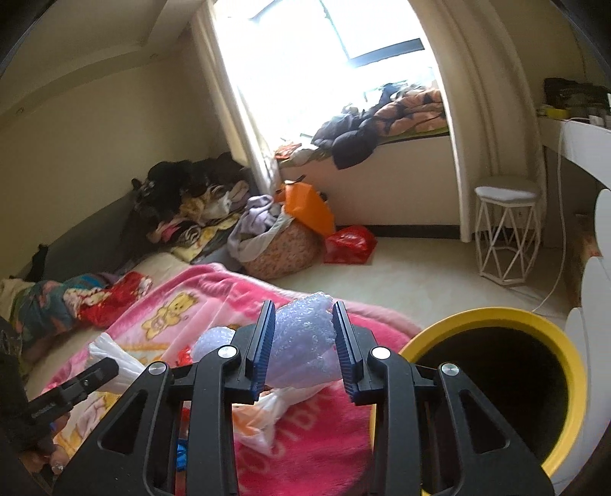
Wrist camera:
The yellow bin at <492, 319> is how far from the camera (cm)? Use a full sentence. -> Relative to the camera, the yellow bin at <492, 319> sits at a depth of 22.5 centimeters.
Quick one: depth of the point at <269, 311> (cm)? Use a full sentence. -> The camera sees the point at <269, 311> at a depth of 11.2 centimeters.
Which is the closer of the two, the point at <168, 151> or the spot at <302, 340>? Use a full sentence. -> Depth-wise, of the point at <168, 151> and the spot at <302, 340>, the nearer is the spot at <302, 340>.
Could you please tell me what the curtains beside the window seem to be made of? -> Light-coloured fabric
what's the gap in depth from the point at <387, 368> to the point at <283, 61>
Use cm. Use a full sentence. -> The depth offset of the point at <283, 61> relative to the point at <387, 368> is 186.2 centimeters.
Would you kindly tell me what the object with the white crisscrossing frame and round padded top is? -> It is a stool.
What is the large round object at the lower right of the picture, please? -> A black bin with a yellow rim
